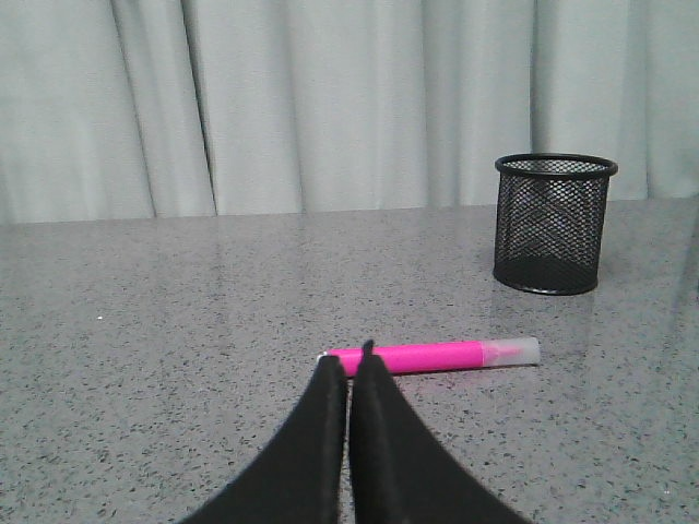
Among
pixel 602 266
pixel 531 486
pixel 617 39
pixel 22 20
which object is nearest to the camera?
pixel 531 486

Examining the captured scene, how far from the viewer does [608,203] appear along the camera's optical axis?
668 millimetres

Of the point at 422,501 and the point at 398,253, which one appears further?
the point at 398,253

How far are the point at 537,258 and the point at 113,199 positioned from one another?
0.47 metres

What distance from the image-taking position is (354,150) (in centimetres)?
65.6

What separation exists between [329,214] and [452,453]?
1.370 ft

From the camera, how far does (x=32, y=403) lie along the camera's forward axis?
0.969 ft

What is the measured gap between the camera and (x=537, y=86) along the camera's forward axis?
67.0cm

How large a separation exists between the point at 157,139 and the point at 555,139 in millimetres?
476

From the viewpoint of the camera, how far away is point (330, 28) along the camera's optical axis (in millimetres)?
622

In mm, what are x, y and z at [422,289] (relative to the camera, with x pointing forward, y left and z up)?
(427, -57, -39)

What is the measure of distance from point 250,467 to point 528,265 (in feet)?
1.23

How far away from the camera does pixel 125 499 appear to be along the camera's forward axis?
0.23 metres

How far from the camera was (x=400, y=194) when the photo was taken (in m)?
0.66

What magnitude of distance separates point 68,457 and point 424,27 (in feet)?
1.81

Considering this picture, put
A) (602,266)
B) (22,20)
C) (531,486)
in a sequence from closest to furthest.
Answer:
(531,486) → (602,266) → (22,20)

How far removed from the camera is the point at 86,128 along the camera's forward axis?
59.1cm

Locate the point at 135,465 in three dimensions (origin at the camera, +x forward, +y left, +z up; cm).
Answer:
(24.8, 9.8, -10.3)

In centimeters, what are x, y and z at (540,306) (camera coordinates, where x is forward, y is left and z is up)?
(39.6, -13.9, -4.8)

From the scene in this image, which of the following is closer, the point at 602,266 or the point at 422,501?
the point at 422,501

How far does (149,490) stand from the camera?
23.3cm

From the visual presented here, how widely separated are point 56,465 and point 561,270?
0.34 m

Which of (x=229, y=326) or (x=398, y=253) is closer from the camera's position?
(x=229, y=326)
